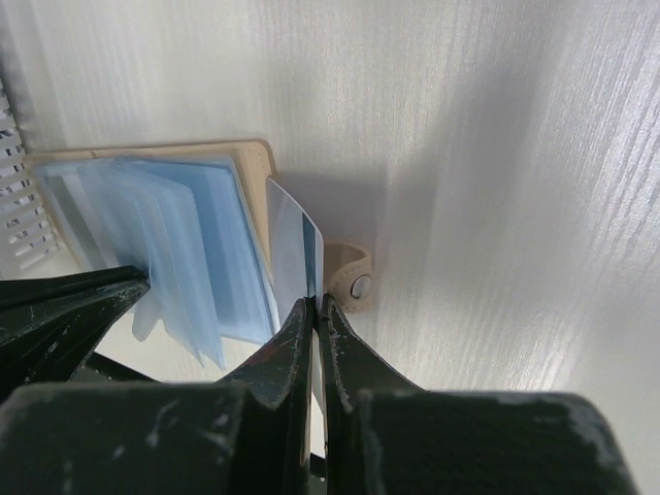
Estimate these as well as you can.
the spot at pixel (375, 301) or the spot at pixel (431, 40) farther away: spot at pixel (375, 301)
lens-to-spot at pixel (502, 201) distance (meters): 0.123
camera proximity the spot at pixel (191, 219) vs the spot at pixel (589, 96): spot at pixel (589, 96)
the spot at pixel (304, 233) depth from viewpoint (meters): 0.151
